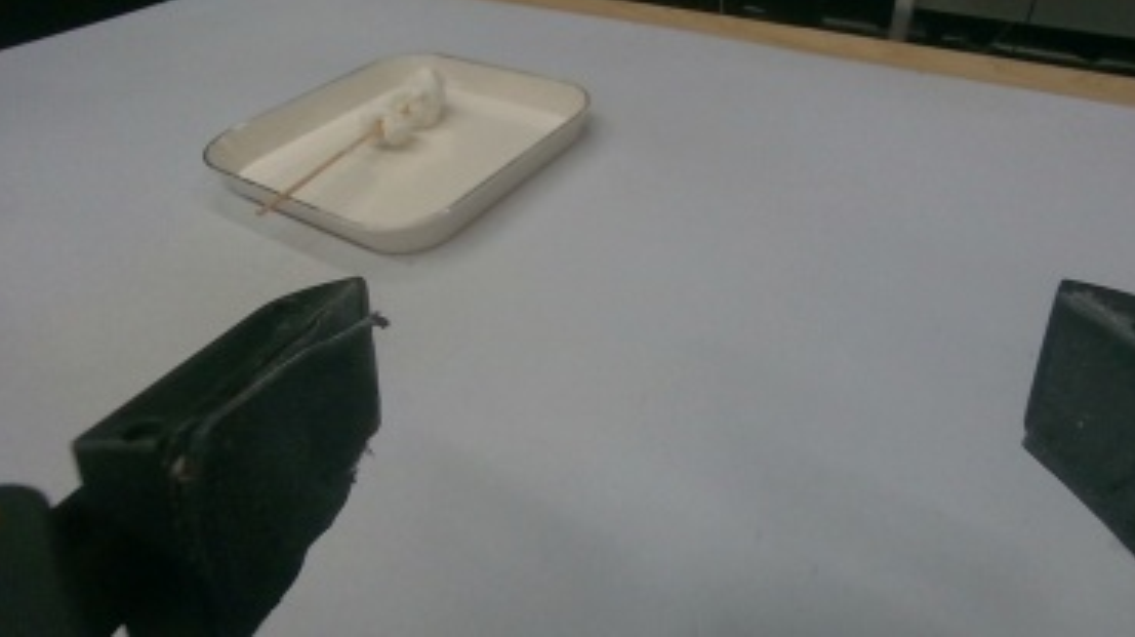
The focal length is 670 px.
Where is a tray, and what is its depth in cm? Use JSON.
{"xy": [395, 198], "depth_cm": 31.1}
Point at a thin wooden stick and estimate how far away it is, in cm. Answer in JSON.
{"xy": [278, 198], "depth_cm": 29.1}
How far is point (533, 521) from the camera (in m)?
0.18
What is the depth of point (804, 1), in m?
1.72
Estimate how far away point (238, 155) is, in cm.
33.4
